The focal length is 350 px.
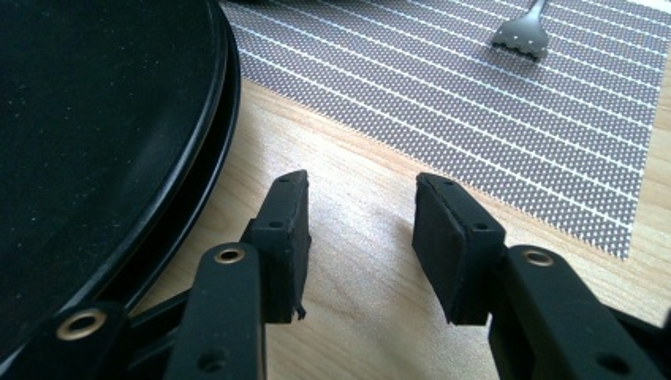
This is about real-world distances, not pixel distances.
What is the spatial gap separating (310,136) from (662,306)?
0.402 ft

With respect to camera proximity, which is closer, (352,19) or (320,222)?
(320,222)

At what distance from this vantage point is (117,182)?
0.093 m

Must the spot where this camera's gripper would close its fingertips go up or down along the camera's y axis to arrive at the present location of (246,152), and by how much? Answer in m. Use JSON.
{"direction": "up", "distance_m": 0.020}

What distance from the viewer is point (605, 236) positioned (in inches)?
4.39

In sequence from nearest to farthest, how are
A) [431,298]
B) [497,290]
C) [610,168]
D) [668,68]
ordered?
1. [497,290]
2. [431,298]
3. [610,168]
4. [668,68]

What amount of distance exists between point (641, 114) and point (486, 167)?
0.242ft

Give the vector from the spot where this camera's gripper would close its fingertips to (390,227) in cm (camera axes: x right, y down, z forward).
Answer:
(0.9, 0.6, 0.1)

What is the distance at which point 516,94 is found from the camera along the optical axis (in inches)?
5.64

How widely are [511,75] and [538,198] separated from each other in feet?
0.203

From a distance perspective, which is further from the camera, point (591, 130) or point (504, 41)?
point (504, 41)

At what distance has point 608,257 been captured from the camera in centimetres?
10.8

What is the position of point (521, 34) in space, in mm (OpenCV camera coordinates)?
(85, -71, 154)

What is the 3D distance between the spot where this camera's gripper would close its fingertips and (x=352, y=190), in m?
0.010

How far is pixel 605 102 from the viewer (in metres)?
0.141

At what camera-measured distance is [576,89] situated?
14.5 centimetres

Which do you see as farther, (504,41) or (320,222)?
(504,41)

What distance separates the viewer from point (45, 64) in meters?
0.124

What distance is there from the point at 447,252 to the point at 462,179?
5.3cm

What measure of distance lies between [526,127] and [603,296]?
0.214ft

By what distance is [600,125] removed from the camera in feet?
0.442

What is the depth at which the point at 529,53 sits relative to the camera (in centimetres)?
15.6

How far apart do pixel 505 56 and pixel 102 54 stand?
166 millimetres

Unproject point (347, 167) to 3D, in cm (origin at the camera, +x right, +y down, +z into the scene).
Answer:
(0.5, -0.8, 12.5)

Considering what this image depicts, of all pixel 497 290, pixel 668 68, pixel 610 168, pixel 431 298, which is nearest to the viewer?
pixel 497 290

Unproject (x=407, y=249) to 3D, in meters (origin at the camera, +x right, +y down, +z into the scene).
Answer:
(0.023, 0.019, 0.109)

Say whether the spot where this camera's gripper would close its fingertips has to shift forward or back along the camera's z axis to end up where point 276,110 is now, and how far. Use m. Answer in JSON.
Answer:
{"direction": "forward", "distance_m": 0.026}
